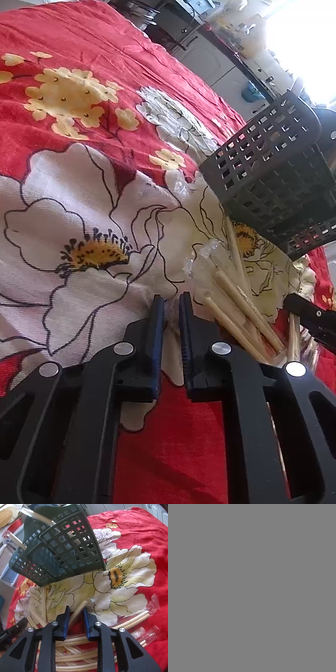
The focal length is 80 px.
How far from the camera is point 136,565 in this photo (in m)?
0.108

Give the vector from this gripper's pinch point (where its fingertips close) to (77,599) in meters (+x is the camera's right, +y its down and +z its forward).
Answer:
(0.001, -0.020, 0.002)

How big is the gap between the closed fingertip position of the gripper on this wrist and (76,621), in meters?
0.019

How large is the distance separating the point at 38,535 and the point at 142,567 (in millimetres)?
215

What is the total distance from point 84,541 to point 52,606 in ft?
0.426

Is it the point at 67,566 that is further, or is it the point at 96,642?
the point at 67,566

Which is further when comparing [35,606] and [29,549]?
[35,606]

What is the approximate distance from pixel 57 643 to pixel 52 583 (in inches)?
4.80

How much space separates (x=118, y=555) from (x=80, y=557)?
0.073 metres

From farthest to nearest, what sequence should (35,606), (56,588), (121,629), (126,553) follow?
1. (35,606)
2. (56,588)
3. (126,553)
4. (121,629)

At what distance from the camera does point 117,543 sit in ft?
0.485

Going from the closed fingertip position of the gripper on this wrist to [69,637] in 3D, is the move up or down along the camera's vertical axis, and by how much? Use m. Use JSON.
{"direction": "down", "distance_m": 0.036}

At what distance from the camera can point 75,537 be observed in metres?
0.086

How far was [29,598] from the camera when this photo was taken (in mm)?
194

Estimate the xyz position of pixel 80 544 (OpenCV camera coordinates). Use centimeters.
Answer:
(-0.4, -5.9, 9.6)

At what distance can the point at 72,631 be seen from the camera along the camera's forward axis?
0.363 ft

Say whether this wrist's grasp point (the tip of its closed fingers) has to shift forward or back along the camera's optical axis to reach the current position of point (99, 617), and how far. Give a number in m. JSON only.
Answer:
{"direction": "back", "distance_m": 0.022}

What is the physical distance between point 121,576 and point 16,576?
2.962ft

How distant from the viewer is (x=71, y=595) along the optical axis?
13.8cm

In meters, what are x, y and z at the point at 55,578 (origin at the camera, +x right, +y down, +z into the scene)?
(-0.061, -0.021, 0.162)

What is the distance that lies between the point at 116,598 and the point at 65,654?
0.120 metres

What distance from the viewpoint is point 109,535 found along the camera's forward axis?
16.7cm

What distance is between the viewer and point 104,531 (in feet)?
0.614

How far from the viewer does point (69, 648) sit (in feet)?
0.316

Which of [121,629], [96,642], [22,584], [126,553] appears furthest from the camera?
[22,584]

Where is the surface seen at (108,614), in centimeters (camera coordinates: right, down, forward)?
(3.5, 3.7, 10.3)

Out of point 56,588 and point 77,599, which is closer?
point 77,599
